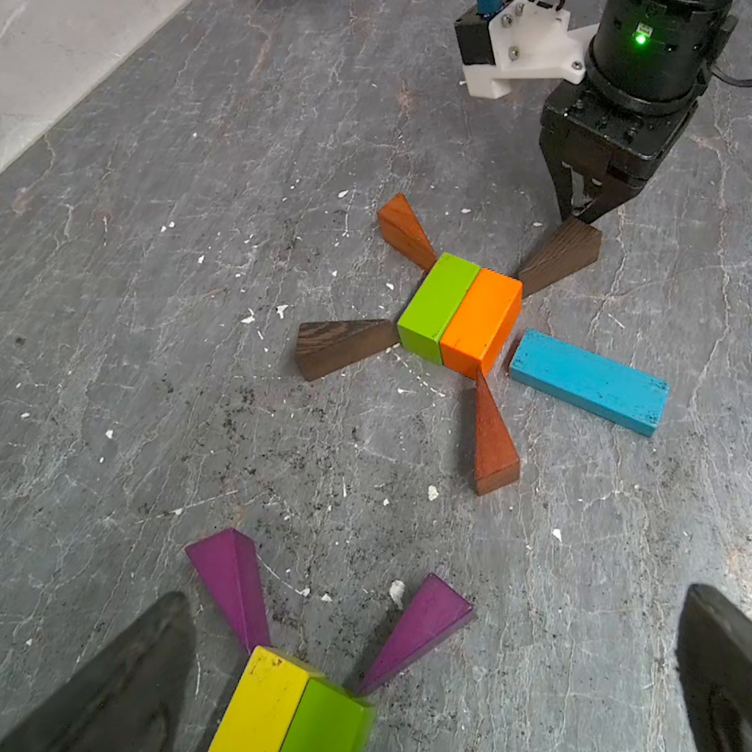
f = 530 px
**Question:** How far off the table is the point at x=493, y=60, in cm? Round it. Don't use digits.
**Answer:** eleven centimetres

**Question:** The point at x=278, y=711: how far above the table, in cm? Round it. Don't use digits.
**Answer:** three centimetres

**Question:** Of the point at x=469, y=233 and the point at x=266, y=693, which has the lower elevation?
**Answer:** the point at x=469, y=233

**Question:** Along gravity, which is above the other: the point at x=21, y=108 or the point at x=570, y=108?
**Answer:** the point at x=570, y=108

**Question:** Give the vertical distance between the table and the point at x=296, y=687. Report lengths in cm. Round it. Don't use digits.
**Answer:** three centimetres

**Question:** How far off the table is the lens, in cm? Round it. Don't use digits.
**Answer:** thirty-one centimetres

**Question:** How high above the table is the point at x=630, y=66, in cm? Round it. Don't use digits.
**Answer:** fourteen centimetres

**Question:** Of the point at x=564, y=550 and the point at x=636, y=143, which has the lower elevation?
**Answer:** the point at x=564, y=550

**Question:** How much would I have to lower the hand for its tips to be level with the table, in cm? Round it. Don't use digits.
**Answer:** twenty centimetres

